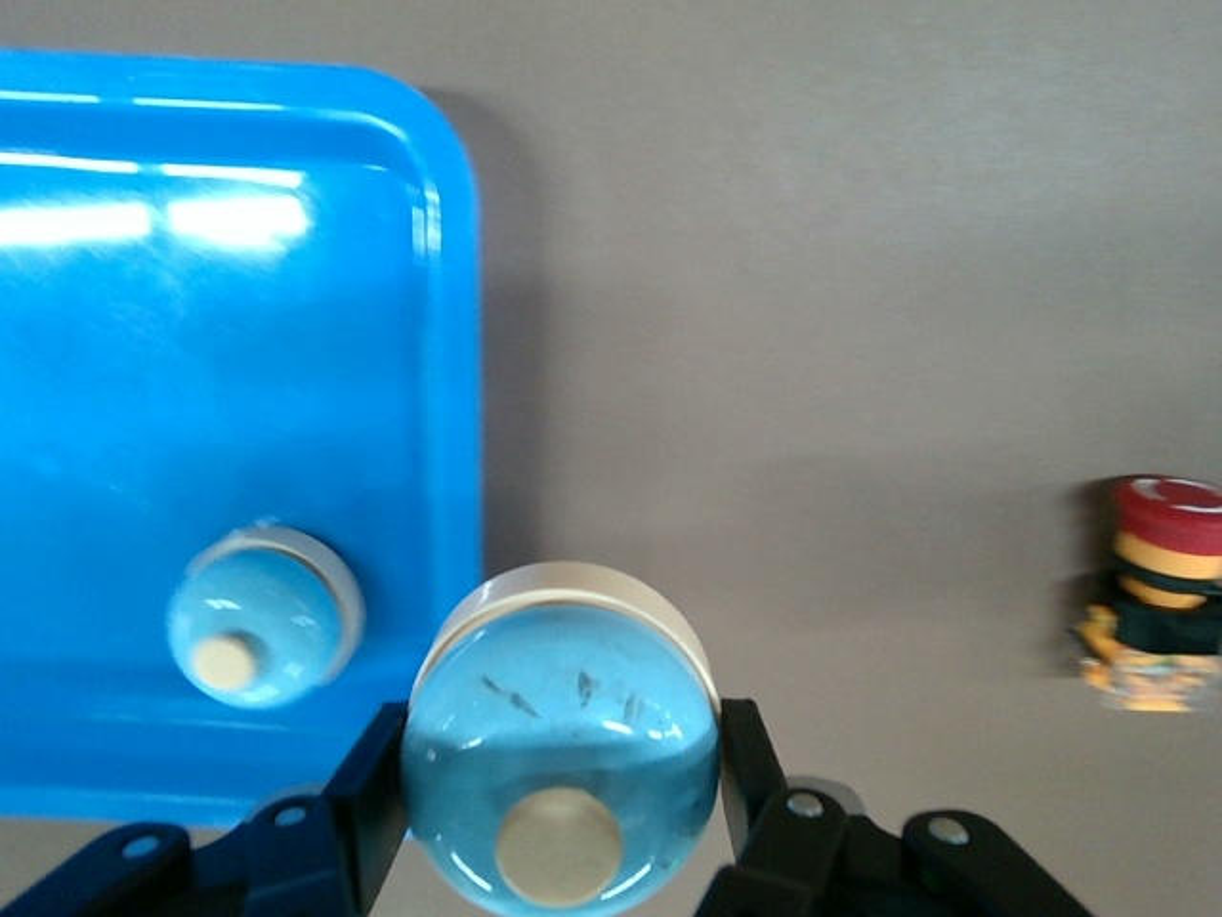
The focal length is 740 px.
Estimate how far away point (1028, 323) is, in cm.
24.5
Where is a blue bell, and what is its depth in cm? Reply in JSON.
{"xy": [560, 761], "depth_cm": 11.8}
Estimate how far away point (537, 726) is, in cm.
11.9
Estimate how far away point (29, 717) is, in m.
0.297
